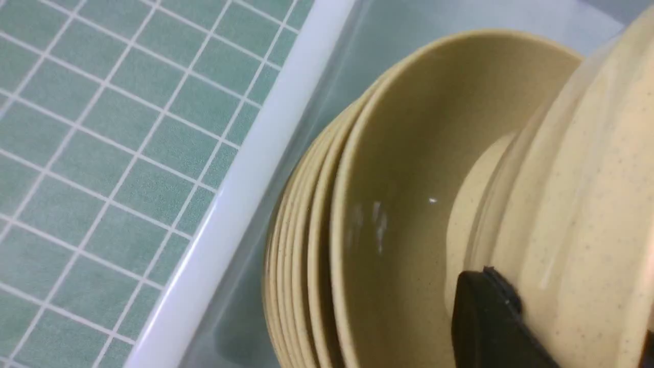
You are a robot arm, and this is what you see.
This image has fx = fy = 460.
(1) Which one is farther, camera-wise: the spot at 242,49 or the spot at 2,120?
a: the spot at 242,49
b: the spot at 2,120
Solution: a: the spot at 242,49
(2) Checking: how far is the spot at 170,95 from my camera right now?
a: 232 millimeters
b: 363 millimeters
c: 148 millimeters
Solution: b: 363 millimeters
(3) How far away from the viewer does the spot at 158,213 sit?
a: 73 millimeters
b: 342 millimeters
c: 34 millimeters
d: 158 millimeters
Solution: b: 342 millimeters
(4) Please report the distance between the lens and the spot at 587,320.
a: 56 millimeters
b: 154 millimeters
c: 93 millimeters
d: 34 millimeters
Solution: c: 93 millimeters
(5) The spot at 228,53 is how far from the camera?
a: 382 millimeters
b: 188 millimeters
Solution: a: 382 millimeters
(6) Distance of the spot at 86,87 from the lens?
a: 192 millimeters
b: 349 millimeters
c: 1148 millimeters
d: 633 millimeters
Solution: b: 349 millimeters
